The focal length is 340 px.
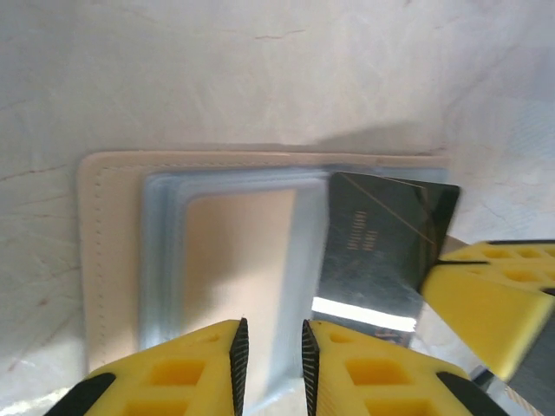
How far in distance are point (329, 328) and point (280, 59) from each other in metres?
0.073

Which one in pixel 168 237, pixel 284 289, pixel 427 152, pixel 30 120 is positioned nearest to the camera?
pixel 30 120

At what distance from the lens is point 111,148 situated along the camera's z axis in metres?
0.078

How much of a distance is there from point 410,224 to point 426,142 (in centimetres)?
5.3

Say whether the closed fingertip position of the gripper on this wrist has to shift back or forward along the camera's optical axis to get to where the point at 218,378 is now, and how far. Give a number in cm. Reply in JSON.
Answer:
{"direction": "back", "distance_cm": 3.2}

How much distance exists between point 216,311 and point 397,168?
98mm

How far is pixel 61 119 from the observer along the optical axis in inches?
2.76

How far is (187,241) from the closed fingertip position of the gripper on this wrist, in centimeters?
3.6

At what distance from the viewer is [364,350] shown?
2.78 inches

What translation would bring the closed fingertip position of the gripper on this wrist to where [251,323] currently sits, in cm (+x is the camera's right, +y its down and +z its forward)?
(-0.8, 0.6, 2.9)

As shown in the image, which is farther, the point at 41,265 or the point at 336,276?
the point at 336,276

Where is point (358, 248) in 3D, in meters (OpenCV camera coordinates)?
(0.032, 0.014, 0.126)

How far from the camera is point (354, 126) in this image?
4.87 inches

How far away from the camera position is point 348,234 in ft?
0.404

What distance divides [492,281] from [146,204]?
11.4 cm

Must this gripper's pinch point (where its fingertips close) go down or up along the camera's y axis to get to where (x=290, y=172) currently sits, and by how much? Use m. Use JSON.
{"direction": "up", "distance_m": 0.047}

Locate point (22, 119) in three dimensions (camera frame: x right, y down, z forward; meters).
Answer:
(-0.049, -0.018, 0.066)

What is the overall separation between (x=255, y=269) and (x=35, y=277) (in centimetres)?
6.0

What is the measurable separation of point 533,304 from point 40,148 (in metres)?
0.141

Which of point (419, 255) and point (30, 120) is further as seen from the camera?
point (419, 255)

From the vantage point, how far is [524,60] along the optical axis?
18.4 cm

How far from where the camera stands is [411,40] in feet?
0.409

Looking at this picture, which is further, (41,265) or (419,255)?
(419,255)

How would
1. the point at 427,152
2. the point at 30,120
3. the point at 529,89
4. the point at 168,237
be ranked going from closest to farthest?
the point at 30,120, the point at 168,237, the point at 427,152, the point at 529,89

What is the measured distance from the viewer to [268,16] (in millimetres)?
89

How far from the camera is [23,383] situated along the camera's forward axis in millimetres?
86

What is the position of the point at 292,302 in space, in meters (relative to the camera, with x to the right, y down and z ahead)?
(0.008, 0.036, 0.130)
